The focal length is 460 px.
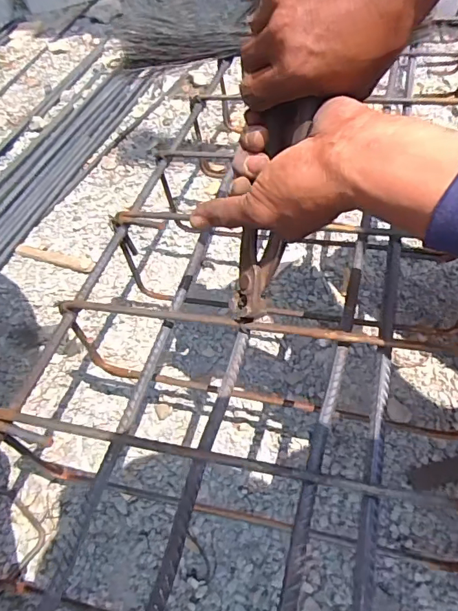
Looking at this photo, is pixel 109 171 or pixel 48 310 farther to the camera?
pixel 109 171

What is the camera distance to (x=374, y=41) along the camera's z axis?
0.865ft

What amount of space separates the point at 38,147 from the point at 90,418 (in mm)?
597

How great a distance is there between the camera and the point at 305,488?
278 mm

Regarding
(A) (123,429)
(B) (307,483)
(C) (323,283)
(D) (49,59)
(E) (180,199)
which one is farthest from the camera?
(D) (49,59)

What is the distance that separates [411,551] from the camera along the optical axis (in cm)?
41.7

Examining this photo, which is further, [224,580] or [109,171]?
[109,171]

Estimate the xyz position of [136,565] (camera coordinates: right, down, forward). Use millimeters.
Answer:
(-85, 237, 423)

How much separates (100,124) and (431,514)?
85.0 centimetres

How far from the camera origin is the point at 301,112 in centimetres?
33.9

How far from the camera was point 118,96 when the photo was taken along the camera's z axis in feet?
3.163

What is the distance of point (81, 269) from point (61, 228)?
0.335 ft

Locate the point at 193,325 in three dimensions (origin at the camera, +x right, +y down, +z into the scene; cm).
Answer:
(-4.5, 2.6, 58.7)

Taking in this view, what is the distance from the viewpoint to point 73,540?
1.415ft

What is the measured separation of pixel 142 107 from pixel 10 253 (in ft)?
1.408

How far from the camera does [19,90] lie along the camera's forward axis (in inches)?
39.95

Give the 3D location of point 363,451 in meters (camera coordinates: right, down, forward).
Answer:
(0.140, 0.151, 0.480)

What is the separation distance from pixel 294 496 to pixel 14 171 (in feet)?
2.388

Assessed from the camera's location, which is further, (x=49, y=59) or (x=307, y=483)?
(x=49, y=59)

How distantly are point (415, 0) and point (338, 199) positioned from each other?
4.35 inches

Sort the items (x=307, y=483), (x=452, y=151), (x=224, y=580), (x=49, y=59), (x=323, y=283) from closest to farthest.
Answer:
(x=452, y=151) → (x=307, y=483) → (x=224, y=580) → (x=323, y=283) → (x=49, y=59)

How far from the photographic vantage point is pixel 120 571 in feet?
1.375

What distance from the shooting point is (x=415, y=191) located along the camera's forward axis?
25.2cm
